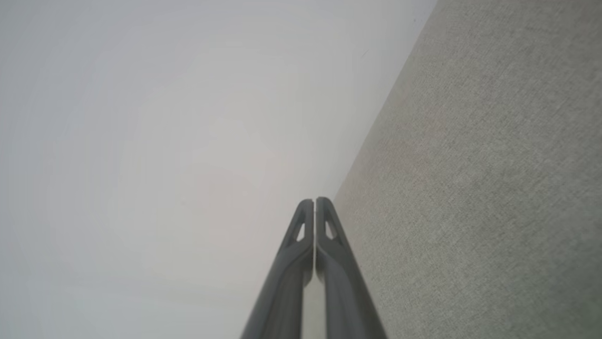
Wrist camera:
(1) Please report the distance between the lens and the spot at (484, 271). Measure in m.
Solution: About 0.158 m from the camera.
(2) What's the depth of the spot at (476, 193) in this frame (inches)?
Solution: I'd say 6.9 in.
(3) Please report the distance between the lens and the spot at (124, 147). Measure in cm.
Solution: 53.4 cm, roughly.
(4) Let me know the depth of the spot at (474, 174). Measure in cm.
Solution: It's about 17.8 cm away.
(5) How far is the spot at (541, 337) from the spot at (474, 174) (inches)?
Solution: Roughly 3.8 in in a straight line.
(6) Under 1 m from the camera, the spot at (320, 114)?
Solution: Yes.
